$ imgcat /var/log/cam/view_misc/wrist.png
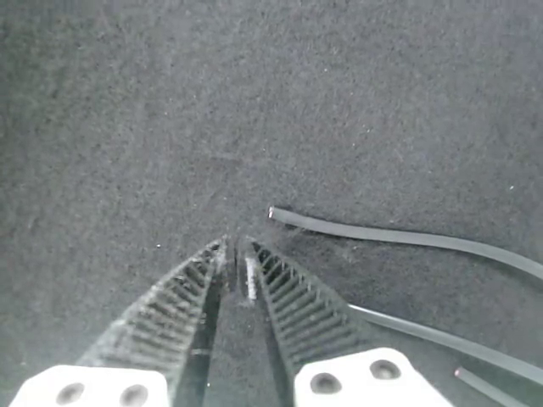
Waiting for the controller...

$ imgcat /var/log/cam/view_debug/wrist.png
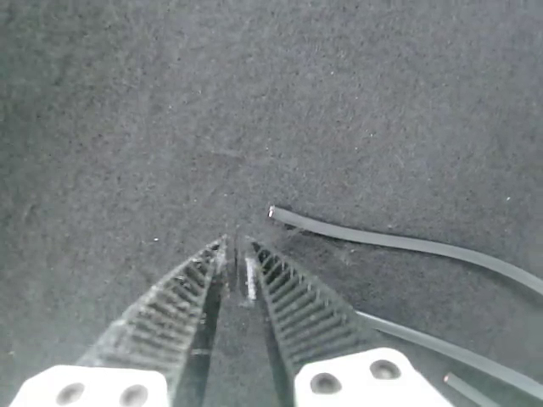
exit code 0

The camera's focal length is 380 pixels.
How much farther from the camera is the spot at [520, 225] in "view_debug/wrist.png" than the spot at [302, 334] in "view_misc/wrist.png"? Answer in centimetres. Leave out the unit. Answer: 6.4
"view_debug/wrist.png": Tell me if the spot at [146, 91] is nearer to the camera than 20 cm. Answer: Yep.
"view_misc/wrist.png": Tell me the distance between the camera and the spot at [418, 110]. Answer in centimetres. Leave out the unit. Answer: 14.6
